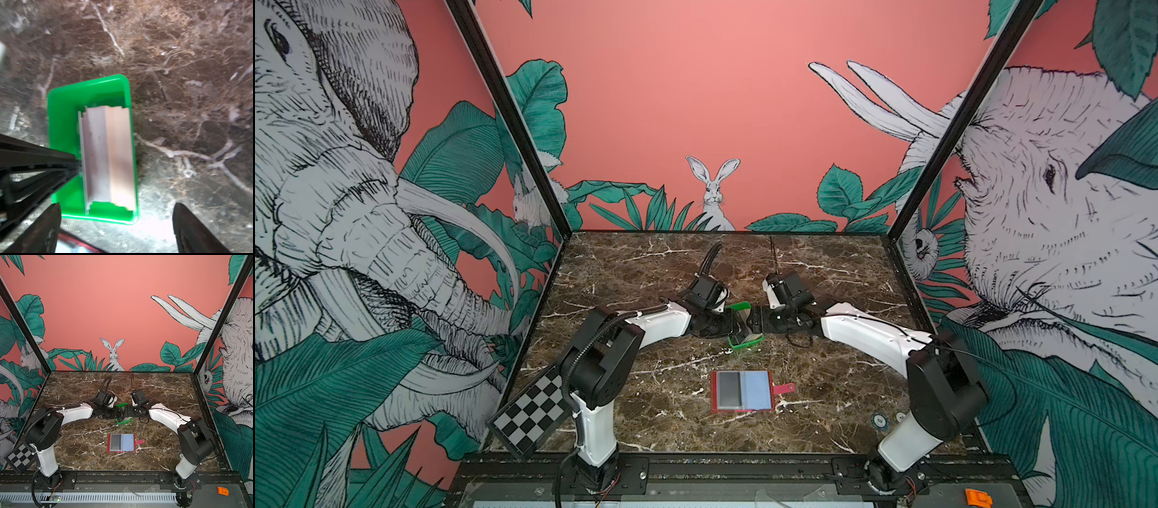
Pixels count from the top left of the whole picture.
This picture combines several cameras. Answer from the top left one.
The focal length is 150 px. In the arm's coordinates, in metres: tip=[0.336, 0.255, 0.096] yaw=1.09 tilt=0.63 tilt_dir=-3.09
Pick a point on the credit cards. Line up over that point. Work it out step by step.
Credit cards: pixel (107, 155)
Going straight down, the gripper lands at: (128, 192)
Gap right in the picture ≈ -0.019 m
Gap up in the picture ≈ 0.031 m
Picture right, in the arm's axes = (cos(yaw), sin(yaw)) = (cos(1.09), sin(1.09)) = (0.462, 0.887)
Picture up, in the arm's axes = (-sin(yaw), cos(yaw)) = (-0.887, 0.462)
Move = gap right × picture right + gap up × picture up = -0.019 × (0.462, 0.887) + 0.031 × (-0.887, 0.462) = (-0.036, -0.003) m
Target = tip + move = (0.336, 0.255) + (-0.036, -0.003) = (0.300, 0.252) m
Length of the move = √((-0.036)² + (-0.003)²) = 0.036 m
Lined up already (within 0.02 m)? 0.036 ≥ 0.02, so no
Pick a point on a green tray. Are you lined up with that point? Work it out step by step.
Green tray: pixel (64, 119)
Going straight down, the gripper lands at: (128, 192)
Gap right in the picture ≈ -0.084 m
Gap up in the picture ≈ 0.067 m
Picture right, in the arm's axes = (cos(yaw), sin(yaw)) = (cos(1.09), sin(1.09)) = (0.462, 0.887)
Picture up, in the arm's axes = (-sin(yaw), cos(yaw)) = (-0.887, 0.462)
Move = gap right × picture right + gap up × picture up = -0.084 × (0.462, 0.887) + 0.067 × (-0.887, 0.462) = (-0.098, -0.044) m
Target = tip + move = (0.336, 0.255) + (-0.098, -0.044) = (0.238, 0.211) m
Length of the move = √((-0.098)² + (-0.044)²) = 0.107 m
Lined up (within 0.02 m)? 0.107 ≥ 0.02, so no
